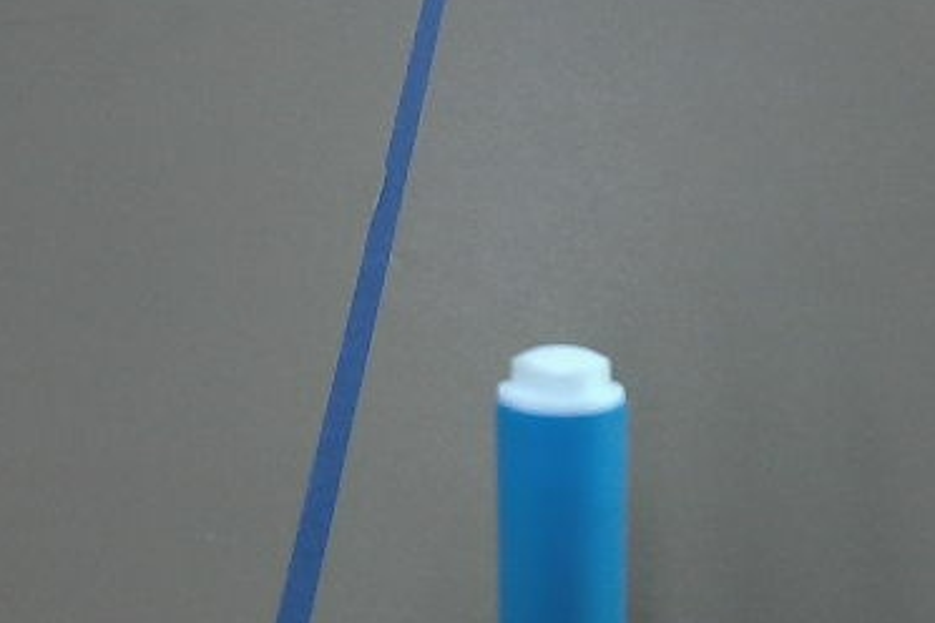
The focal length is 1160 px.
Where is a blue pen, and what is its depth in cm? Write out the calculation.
Location: (561, 403)
Opposite edges: (501, 606), (624, 606)
Size in pixels = 624 - 501 = 123 px
Real size ≈ 1.8 cm
Distance = focal length · real size / size in pixels = 1160 · 1.8 / 123 = 17.0 cm
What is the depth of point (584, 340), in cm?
39.1
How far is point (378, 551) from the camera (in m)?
0.349
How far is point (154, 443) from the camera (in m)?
0.382
